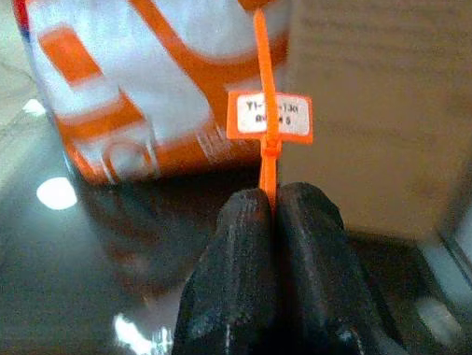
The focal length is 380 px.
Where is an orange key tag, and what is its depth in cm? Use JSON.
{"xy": [270, 117], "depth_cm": 12.1}
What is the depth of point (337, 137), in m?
0.319
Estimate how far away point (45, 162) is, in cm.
47.8
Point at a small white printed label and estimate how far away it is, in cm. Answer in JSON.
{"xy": [292, 107], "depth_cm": 12.6}
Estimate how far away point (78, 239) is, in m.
0.368
